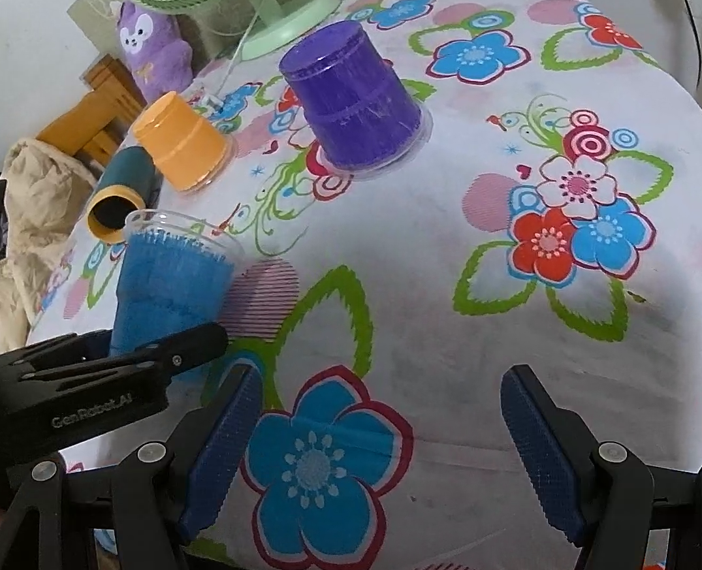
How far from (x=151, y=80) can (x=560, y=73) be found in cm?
63.9

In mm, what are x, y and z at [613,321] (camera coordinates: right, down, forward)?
(101, 15, 132)

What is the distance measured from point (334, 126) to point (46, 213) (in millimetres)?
807

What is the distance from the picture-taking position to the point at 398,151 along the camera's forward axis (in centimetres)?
22.5

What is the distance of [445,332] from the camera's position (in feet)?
0.54

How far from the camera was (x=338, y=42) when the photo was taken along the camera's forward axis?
18.3 cm

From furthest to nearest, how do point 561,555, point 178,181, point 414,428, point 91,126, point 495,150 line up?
point 91,126 → point 178,181 → point 495,150 → point 414,428 → point 561,555

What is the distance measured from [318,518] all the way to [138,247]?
15.7 centimetres

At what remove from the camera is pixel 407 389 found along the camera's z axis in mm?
160

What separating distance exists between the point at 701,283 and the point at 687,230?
0.088ft

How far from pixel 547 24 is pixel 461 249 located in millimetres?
230

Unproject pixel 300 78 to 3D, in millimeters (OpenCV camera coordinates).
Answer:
(-28, -109, 191)

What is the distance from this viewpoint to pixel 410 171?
0.22 meters

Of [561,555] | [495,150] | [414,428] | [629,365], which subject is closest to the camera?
[561,555]

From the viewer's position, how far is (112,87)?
62.7 centimetres

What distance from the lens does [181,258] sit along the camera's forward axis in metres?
0.19

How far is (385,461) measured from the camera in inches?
5.83

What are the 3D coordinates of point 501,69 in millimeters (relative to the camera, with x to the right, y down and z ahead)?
(104, -151, 239)

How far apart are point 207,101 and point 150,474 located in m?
0.46

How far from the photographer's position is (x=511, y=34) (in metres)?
0.26

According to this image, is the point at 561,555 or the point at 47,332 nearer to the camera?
the point at 561,555

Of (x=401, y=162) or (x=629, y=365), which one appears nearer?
(x=629, y=365)

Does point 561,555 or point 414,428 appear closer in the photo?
point 561,555
